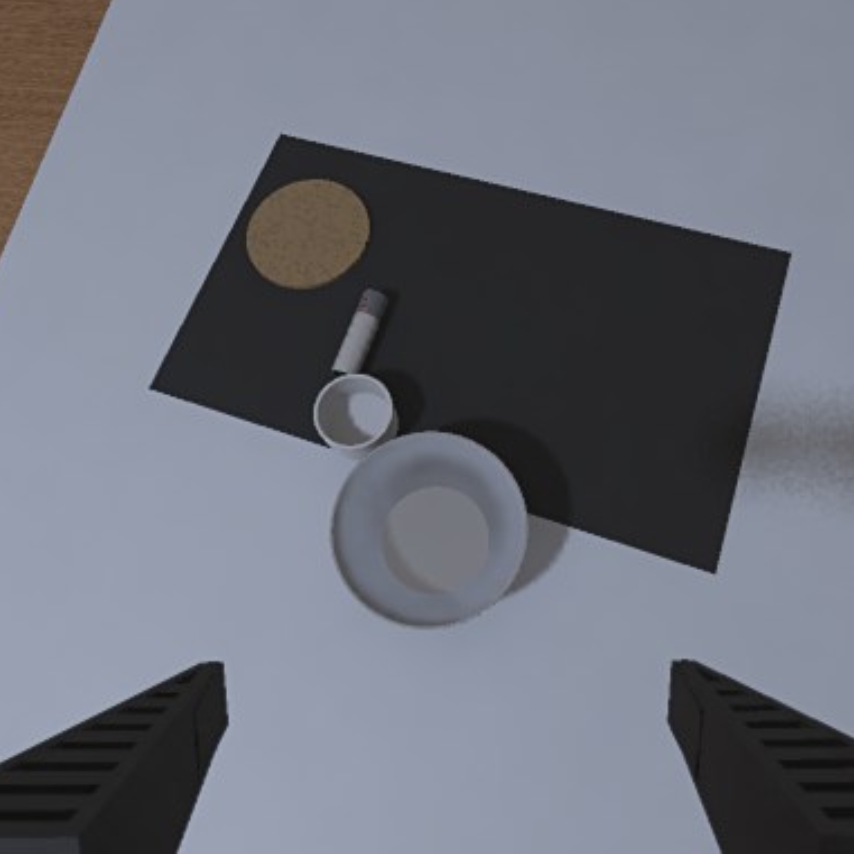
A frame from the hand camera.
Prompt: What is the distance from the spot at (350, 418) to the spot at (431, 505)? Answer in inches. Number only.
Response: 3.3

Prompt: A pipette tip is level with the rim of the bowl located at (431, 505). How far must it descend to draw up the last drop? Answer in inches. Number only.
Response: 1.7

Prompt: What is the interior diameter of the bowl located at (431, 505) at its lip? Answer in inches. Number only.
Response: 4.4

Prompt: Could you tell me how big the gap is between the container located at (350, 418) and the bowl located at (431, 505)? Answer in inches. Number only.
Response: 0.5

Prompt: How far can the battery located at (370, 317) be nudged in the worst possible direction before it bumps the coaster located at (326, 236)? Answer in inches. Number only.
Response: 1.1

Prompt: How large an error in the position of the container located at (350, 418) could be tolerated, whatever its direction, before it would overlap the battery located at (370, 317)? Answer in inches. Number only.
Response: 0.2

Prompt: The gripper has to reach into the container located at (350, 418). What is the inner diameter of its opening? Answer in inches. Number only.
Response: 1.9

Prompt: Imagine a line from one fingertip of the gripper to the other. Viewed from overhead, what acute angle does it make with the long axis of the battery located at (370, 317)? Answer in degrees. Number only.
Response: 71

